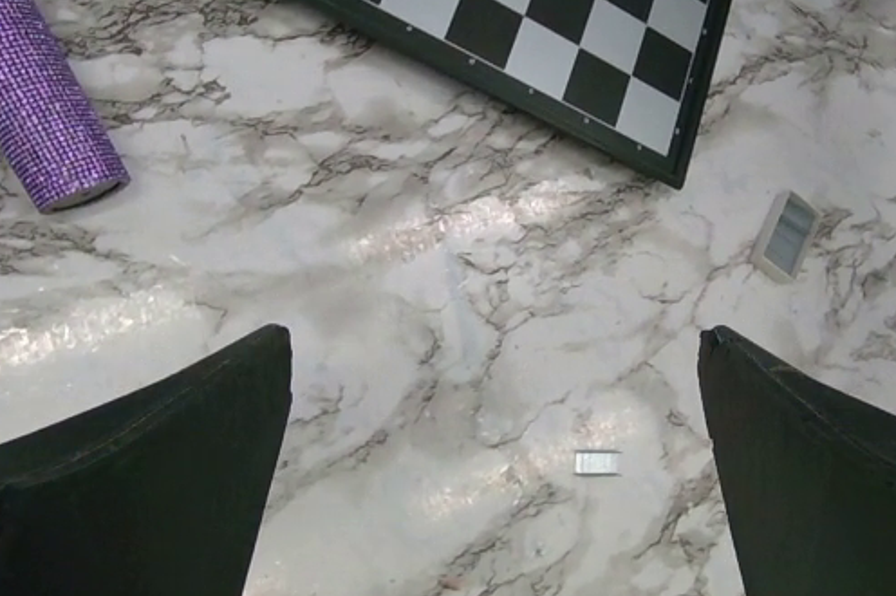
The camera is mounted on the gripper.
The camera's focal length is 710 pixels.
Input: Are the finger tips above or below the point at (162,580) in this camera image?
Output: above
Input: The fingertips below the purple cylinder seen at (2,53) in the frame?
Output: yes
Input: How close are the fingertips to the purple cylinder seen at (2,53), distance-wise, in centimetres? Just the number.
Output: 25.2
